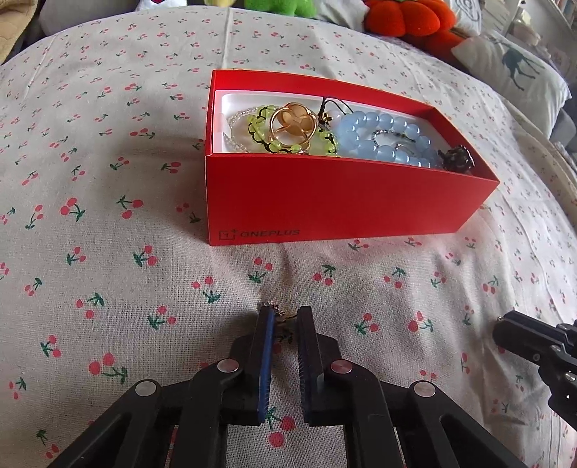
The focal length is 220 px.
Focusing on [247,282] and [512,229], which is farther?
[512,229]

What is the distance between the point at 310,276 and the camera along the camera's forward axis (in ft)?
0.441

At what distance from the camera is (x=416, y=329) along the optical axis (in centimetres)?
12.7

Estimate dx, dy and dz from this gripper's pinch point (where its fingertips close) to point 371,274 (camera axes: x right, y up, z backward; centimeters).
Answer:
(4.5, 1.7, -1.0)

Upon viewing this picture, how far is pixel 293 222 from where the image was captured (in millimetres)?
130

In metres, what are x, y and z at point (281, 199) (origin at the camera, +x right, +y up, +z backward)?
(-0.004, 0.019, -0.114)

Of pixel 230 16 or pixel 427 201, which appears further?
pixel 230 16

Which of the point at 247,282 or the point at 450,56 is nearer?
the point at 247,282

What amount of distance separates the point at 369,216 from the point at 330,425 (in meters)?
0.104

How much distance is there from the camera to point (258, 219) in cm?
12.3

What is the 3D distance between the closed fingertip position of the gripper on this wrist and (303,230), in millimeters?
42

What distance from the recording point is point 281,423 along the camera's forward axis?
9.0cm

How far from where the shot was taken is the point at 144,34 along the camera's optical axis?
240 millimetres

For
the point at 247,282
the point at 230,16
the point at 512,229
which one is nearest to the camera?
the point at 247,282

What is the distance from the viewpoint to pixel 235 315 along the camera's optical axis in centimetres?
11.3

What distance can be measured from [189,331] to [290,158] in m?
0.081

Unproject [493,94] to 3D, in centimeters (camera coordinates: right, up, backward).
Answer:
(47.1, 34.2, -40.7)

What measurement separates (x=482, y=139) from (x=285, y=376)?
17.04 inches

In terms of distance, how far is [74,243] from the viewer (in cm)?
10.4

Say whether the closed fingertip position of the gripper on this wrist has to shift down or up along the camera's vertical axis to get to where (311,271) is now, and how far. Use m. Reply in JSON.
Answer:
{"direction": "up", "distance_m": 0.020}

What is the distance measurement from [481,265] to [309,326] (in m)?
0.147

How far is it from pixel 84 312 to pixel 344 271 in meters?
0.132

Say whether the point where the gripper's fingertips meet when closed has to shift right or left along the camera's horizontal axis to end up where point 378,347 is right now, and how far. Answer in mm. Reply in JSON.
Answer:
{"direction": "right", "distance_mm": 44}

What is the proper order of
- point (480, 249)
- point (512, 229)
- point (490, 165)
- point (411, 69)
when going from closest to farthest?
point (480, 249) < point (512, 229) < point (490, 165) < point (411, 69)

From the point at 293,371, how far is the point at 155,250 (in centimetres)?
8.4

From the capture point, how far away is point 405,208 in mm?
138

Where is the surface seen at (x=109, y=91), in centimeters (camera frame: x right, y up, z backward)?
(-17.3, 14.6, -18.2)
